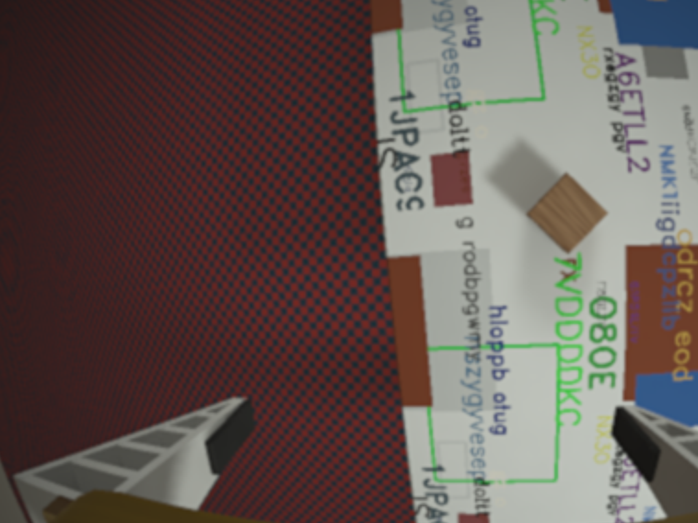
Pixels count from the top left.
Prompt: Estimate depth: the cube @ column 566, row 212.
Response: 9.7in

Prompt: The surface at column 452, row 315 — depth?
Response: 12.5in

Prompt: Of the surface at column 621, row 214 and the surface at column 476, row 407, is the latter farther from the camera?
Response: yes

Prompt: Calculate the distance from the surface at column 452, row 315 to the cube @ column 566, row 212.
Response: 4.6in

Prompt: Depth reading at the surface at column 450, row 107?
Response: 12.0in

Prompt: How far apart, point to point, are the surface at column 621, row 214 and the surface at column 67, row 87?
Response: 100.5in

